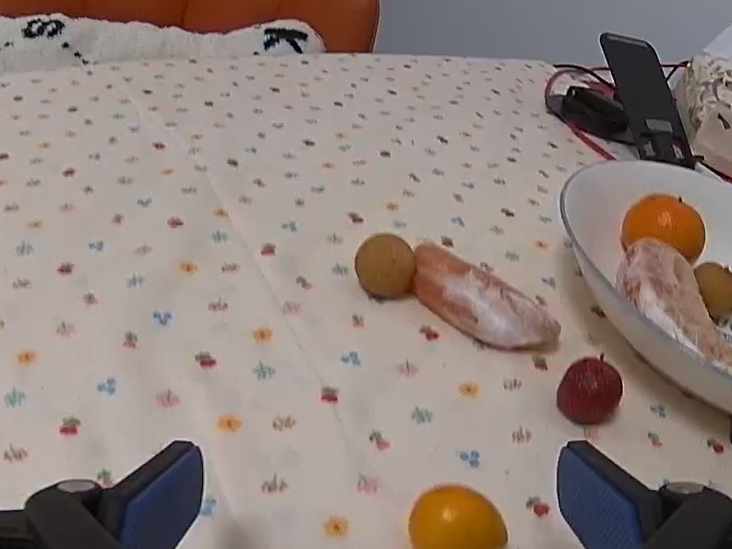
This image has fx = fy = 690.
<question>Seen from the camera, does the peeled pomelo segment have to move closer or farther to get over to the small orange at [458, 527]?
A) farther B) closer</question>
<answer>B</answer>
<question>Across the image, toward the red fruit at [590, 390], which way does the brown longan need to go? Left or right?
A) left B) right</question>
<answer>B</answer>
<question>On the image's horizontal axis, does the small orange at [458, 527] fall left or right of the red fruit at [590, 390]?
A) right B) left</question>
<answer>B</answer>
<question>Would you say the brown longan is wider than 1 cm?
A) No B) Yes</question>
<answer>B</answer>
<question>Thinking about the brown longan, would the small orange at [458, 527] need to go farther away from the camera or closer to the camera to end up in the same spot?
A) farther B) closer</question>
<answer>A</answer>
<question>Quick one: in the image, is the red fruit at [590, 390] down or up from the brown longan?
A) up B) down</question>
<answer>B</answer>
